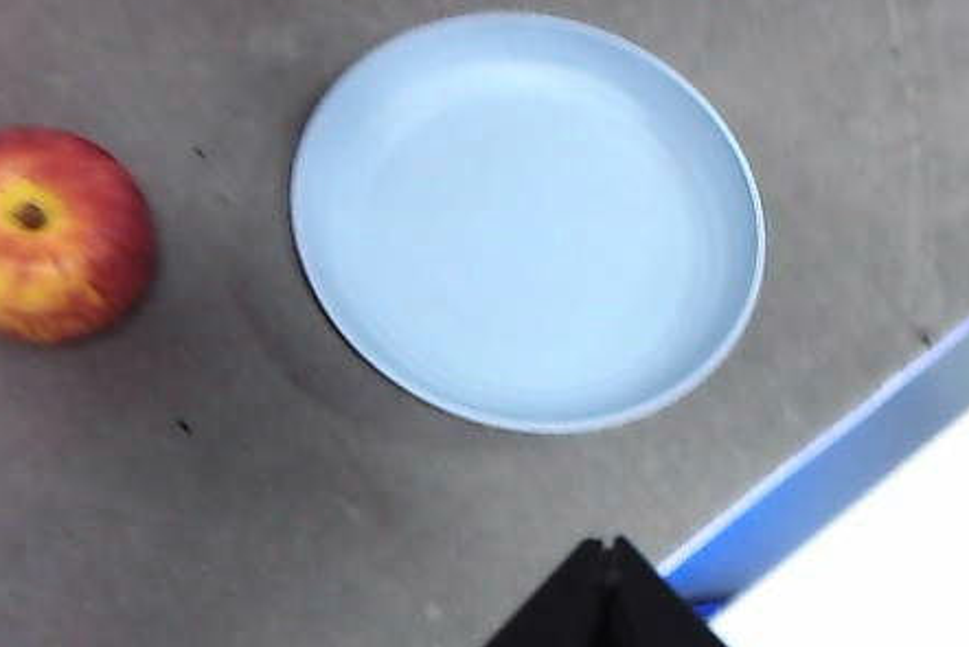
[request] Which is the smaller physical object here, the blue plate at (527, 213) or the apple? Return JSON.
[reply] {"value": "apple"}
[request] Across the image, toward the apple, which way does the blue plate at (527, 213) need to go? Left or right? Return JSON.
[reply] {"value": "left"}
